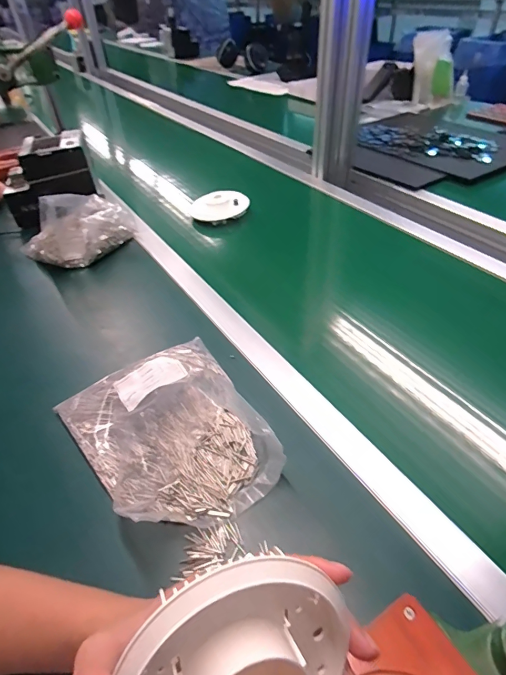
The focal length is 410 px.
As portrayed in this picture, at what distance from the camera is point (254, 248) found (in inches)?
70.42

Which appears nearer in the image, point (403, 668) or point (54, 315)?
point (403, 668)

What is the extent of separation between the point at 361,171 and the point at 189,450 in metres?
0.89

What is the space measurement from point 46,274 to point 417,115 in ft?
4.65

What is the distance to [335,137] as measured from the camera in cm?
100.9

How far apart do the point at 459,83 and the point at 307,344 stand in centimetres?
116.2

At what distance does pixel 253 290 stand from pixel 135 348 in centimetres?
120.1

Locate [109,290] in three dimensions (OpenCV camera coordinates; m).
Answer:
(-0.260, -0.085, 0.740)

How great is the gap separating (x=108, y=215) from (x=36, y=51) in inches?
23.38

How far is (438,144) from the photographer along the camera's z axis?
115.2 cm

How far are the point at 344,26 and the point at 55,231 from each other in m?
0.72

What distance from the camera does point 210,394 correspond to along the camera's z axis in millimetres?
496

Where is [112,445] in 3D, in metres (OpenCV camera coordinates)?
(-0.155, 0.119, 0.452)

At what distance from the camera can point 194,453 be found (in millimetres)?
449

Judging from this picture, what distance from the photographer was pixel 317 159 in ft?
3.38

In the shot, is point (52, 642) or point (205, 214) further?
point (205, 214)

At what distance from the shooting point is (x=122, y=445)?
1.481 feet

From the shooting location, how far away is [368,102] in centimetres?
157.7

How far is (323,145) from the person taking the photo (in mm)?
1006

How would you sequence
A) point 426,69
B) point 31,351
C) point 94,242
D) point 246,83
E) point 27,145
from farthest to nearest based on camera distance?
point 246,83 → point 426,69 → point 27,145 → point 94,242 → point 31,351

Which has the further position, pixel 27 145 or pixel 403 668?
pixel 27 145

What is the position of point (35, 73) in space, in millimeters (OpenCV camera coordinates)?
(-575, -697, 1082)

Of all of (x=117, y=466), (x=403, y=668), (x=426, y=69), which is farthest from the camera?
(x=426, y=69)
